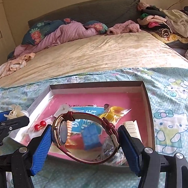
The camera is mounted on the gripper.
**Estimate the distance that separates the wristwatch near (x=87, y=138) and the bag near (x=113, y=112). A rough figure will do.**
8 centimeters.

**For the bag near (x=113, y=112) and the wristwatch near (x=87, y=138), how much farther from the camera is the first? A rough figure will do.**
5 centimeters.

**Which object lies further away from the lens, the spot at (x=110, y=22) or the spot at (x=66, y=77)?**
The spot at (x=110, y=22).

